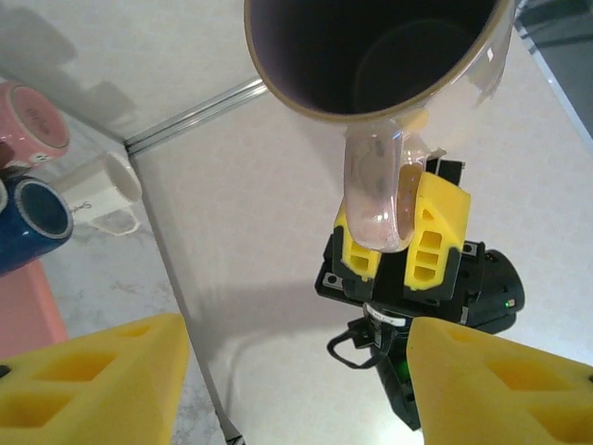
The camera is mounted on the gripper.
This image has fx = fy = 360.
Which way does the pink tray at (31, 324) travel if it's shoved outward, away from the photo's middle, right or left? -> Left
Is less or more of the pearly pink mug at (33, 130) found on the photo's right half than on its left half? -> Less
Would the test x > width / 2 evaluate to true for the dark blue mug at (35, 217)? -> No
